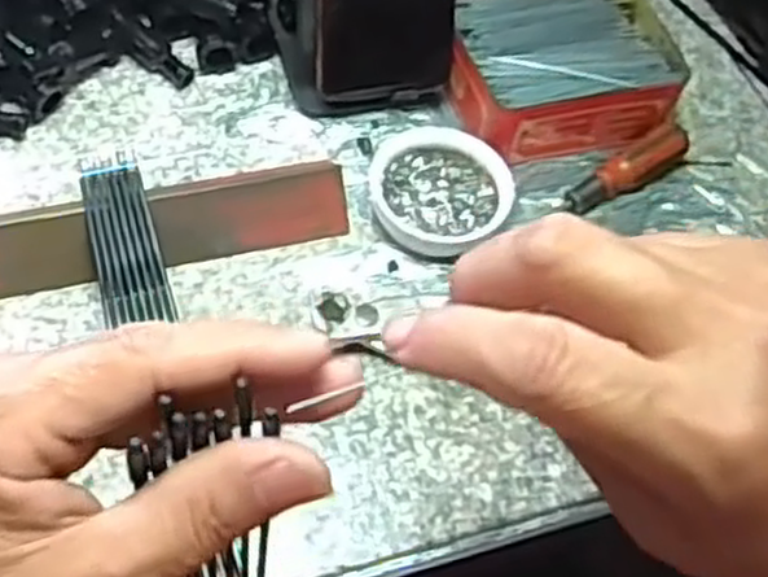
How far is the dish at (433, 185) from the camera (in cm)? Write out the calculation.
Endpoints: (367, 193), (517, 193)
Physical span ≈ 7.8 cm
Apparent span = 517 - 367 = 150 px
Focal length ≈ 980 px
Distance from the camera = focal length * physical span / apparent span = 980 * 7.8 / 150 = 51.0 cm
